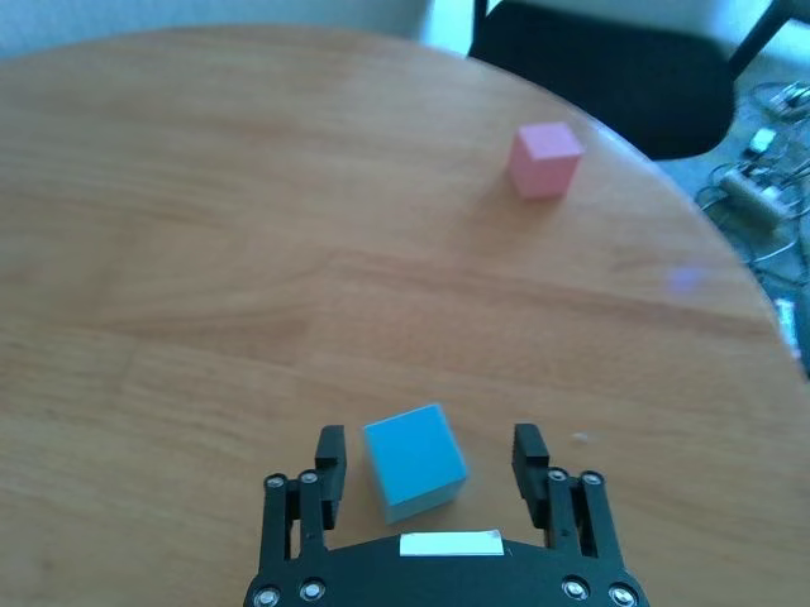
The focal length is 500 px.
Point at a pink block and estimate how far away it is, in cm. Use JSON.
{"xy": [546, 157], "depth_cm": 27.5}
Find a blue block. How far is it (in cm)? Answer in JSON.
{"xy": [415, 459], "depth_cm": 17.5}
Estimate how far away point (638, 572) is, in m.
0.184
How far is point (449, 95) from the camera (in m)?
0.357
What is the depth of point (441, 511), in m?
0.194
